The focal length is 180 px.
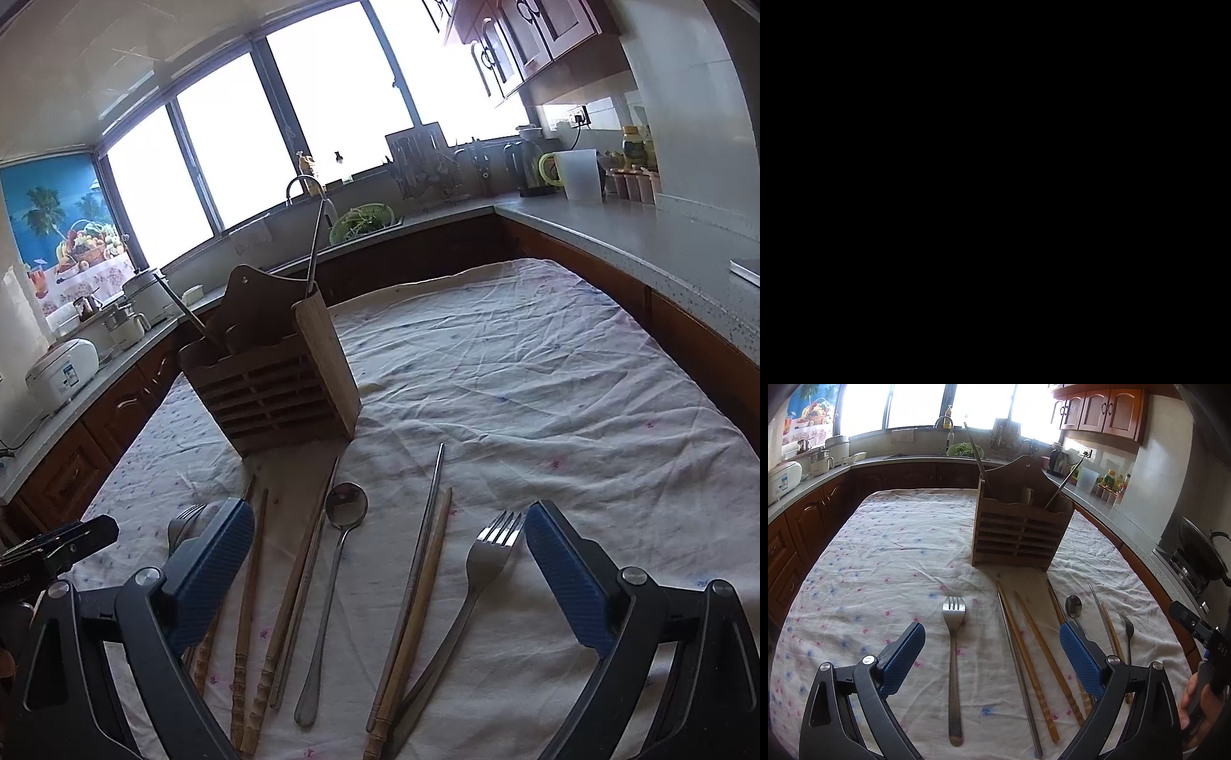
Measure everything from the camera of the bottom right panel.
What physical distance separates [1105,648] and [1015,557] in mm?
210

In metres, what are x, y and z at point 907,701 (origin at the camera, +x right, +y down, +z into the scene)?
(-0.081, 0.125, 0.128)

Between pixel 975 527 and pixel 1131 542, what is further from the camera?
pixel 1131 542

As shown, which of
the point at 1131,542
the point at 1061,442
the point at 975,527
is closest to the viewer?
the point at 975,527

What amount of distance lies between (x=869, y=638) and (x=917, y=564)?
143mm

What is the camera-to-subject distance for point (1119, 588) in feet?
1.063

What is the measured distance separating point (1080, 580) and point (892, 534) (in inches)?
15.43

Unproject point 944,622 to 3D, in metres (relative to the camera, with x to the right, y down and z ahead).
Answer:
(-0.056, 0.059, 0.208)

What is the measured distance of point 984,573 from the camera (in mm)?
285

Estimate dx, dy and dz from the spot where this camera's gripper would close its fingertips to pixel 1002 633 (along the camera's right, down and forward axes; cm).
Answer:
(1.4, 3.9, 8.1)

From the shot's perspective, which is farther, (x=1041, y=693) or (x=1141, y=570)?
(x=1141, y=570)

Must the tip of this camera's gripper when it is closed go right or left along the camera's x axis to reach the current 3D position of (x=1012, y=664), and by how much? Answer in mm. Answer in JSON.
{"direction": "right", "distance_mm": 25}

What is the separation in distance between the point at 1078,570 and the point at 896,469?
50.60 inches

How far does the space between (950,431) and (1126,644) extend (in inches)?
69.26

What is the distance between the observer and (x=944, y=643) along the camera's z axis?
18.7 cm

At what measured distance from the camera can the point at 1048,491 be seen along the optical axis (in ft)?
0.909

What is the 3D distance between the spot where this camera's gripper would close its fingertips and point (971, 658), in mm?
79

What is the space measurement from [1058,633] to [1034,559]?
0.442ft

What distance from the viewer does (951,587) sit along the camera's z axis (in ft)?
0.825

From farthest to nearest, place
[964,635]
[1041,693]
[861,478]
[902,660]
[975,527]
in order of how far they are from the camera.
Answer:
[861,478], [975,527], [964,635], [1041,693], [902,660]

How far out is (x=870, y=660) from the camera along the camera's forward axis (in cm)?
6.3

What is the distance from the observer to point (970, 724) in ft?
0.409

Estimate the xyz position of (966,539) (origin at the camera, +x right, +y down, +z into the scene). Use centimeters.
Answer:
(-4.9, -7.0, 35.6)

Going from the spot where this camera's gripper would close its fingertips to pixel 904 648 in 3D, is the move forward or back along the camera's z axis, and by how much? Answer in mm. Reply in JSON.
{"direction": "back", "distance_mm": 50}

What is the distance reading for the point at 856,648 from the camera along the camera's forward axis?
15.0 cm

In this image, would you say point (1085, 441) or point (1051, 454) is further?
point (1085, 441)

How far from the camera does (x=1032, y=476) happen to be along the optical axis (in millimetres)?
261
